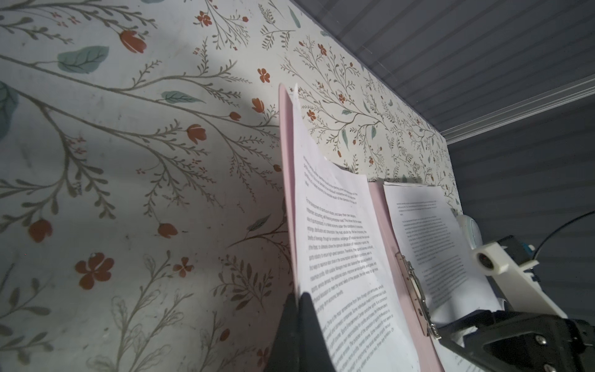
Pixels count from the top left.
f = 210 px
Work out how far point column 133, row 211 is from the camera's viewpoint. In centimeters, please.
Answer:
Approximately 13.4 cm.
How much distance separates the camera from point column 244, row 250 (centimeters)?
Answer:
About 17.6 cm.
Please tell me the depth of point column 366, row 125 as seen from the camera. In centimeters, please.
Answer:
Somewhere near 36.7 cm.
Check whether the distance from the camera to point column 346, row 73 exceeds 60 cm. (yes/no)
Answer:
No
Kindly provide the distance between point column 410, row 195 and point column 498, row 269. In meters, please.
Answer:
The distance is about 0.159 m.
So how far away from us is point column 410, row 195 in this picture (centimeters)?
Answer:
It's about 38.3 cm away.
